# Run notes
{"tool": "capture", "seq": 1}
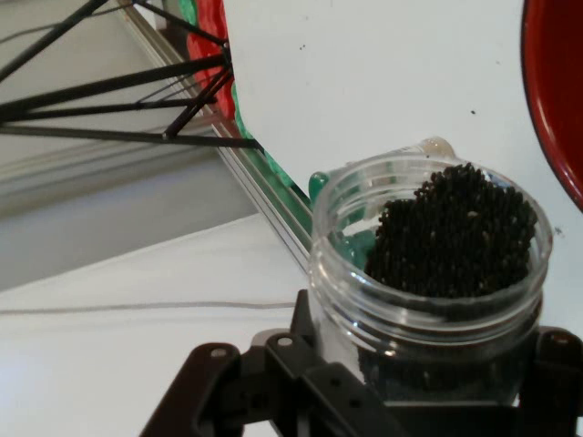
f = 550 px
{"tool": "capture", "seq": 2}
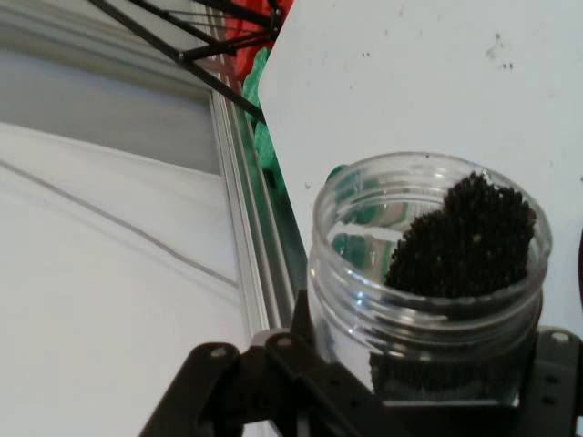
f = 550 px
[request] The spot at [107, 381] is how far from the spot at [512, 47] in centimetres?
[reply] 54.5cm
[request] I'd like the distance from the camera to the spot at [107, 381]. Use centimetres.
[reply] 64.5cm
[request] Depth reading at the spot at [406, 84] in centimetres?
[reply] 51.9cm
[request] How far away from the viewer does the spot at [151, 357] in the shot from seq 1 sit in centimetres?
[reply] 79.7cm
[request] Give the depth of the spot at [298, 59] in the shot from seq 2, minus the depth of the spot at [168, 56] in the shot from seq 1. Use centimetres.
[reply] -85.0cm
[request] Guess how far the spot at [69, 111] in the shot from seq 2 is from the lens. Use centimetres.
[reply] 99.0cm
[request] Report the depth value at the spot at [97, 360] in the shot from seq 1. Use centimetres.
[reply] 79.9cm
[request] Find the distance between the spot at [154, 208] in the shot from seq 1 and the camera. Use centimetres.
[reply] 110.2cm
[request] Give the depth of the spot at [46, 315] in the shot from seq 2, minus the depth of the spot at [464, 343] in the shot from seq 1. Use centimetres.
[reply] 54.7cm
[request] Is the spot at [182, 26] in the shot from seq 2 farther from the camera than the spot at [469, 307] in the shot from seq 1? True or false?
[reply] true
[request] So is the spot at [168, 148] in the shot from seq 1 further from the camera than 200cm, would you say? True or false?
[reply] false
